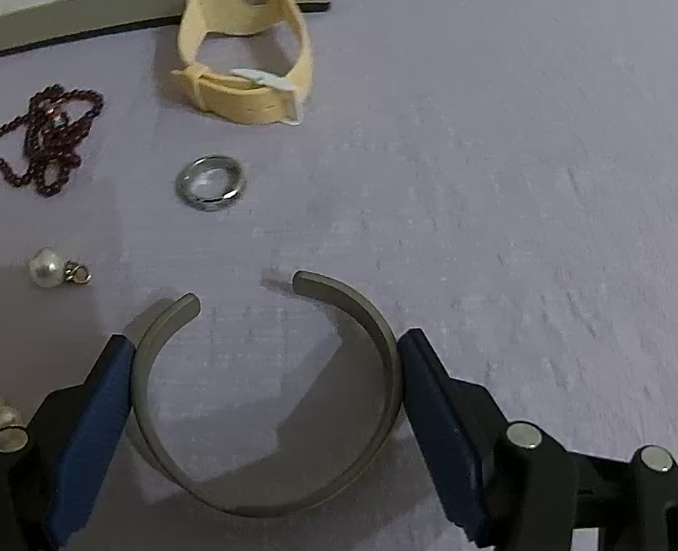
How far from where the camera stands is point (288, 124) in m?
0.179

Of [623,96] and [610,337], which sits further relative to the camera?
[623,96]

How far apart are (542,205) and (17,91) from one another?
9.62 inches

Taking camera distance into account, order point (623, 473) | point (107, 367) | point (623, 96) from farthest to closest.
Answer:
point (623, 96) > point (107, 367) > point (623, 473)

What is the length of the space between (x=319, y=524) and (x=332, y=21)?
217 mm

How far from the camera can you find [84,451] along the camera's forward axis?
75 millimetres

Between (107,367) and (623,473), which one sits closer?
(623,473)

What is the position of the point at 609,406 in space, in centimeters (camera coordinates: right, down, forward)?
(8.1, 4.0, 12.5)

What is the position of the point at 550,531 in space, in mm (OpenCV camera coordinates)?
(32, 37, 59)

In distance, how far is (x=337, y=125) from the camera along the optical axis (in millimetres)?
179

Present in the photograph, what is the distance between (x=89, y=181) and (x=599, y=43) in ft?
0.871

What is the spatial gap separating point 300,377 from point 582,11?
270 millimetres

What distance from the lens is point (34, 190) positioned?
0.525 ft

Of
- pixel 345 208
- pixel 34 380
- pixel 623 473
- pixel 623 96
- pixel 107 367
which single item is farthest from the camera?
pixel 623 96

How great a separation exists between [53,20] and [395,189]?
200 millimetres

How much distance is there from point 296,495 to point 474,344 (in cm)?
6.4

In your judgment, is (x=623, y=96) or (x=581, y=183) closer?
(x=581, y=183)

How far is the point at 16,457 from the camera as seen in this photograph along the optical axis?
2.46 inches

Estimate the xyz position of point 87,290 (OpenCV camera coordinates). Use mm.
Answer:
(-79, 6, 140)

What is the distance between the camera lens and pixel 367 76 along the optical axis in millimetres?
195

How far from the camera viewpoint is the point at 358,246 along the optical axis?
15.2 cm

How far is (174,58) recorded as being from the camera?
203 millimetres

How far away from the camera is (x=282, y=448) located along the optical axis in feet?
0.392
